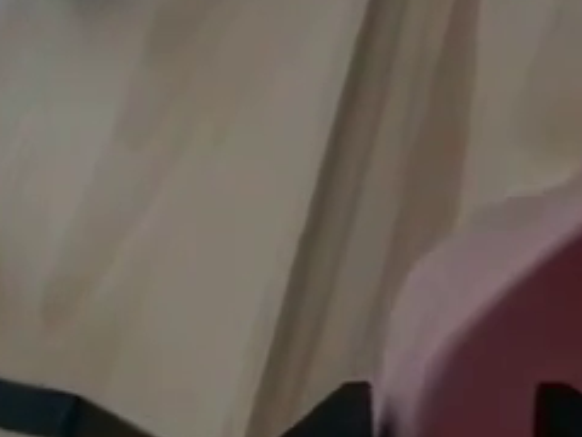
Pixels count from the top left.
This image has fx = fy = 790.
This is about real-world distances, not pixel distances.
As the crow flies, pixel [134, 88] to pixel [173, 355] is 140 mm.
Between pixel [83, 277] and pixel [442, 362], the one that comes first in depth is pixel [442, 362].
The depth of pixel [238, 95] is 380 mm.
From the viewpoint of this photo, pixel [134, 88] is 394 mm away.
